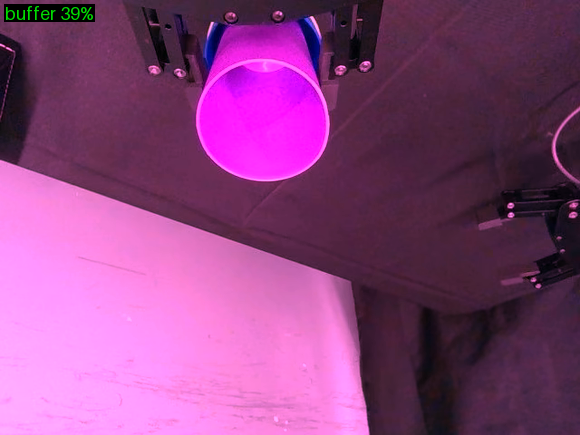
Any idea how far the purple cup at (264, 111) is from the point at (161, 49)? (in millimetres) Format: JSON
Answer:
{"value_mm": 60}
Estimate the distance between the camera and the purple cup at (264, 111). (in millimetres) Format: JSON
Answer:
{"value_mm": 191}
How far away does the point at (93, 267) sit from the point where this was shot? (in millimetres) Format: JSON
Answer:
{"value_mm": 619}
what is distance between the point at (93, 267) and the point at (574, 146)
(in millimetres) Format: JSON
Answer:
{"value_mm": 708}
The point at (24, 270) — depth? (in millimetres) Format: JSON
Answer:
{"value_mm": 551}
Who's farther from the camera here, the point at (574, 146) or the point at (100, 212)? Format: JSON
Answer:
{"value": "point at (100, 212)"}
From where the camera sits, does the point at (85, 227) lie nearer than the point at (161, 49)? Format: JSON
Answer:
{"value": false}
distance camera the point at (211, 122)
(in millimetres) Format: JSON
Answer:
{"value_mm": 171}
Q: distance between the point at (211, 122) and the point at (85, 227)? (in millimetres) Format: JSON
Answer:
{"value_mm": 580}
